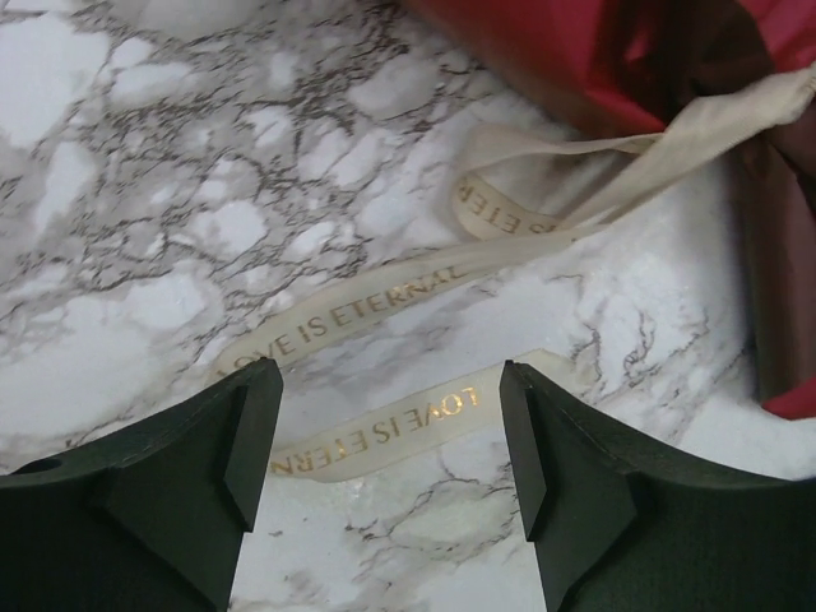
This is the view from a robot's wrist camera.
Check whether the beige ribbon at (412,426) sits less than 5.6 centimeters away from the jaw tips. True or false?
false
